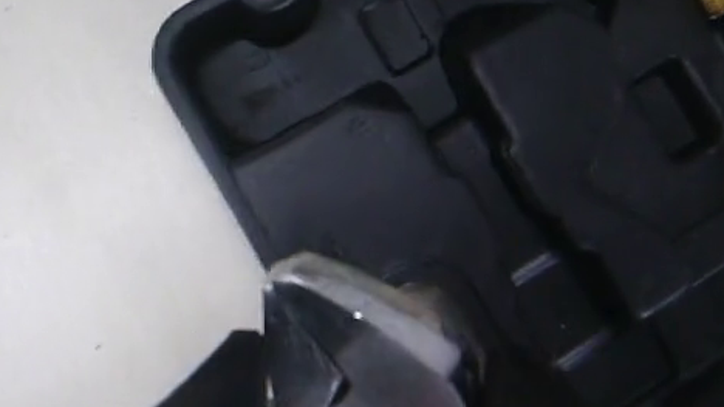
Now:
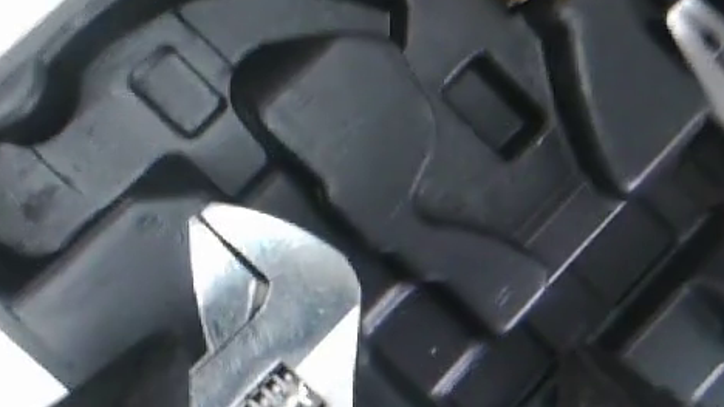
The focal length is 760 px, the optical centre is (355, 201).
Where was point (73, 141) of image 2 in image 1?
[299, 54]
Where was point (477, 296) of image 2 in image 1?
[623, 275]
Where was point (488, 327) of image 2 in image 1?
[627, 308]
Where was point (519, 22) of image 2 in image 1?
[716, 38]
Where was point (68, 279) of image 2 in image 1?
[280, 157]
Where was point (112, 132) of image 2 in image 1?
[335, 50]
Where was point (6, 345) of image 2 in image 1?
[198, 212]
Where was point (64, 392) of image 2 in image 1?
[234, 266]
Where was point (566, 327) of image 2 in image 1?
[697, 332]
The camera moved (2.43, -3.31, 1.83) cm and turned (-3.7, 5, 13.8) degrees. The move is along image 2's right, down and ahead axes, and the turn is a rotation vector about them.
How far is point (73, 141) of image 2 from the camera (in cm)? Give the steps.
Match in image 1: (299, 54)
Lens distortion: small
Without the rotation = (299, 54) rotated by (3.7, -5, -13.8) degrees = (191, 27)
Disparity in x = 191 - 73 = 118 px
Pixels from centre = 191 - 355 = -164 px
Depth = (focal length * move right - pixels from centre * move ahead) / disparity = (760 * 2.43 - (-164) * 1.83) / 118 = (1846.8 - (-300.12)) / 118 = 2146.92 / 118 = 18.2 cm
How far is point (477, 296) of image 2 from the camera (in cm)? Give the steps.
Match in image 1: (623, 275)
Lens distortion: small
Without the rotation = (623, 275) rotated by (3.7, -5, -13.8) degrees = (554, 169)
Disparity in y = 169 - 296 = -127 px
Pixels from centre = 169 - 201 = -32 px
Depth = (focal length * move down - pixels from centre * move ahead) / disparity = (760 * (-3.31) - (-32) * 1.83) / (-127) = (-2515.6 - (-58.56)) / (-127) = -2457.04 / (-127) = 19.3 cm
